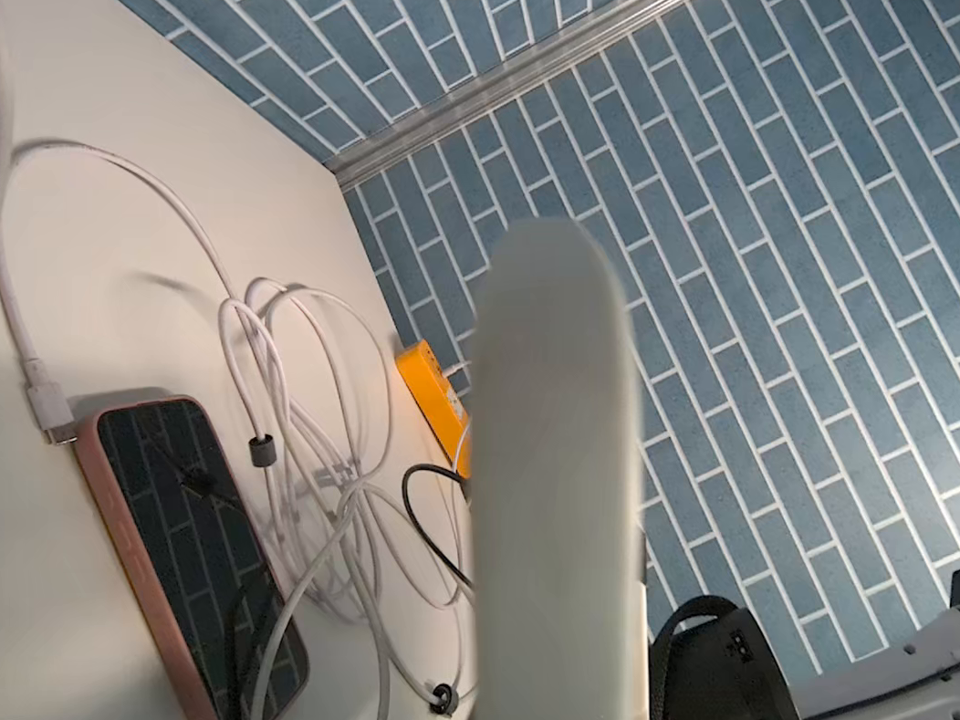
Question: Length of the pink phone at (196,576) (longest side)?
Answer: around 12.9 centimetres

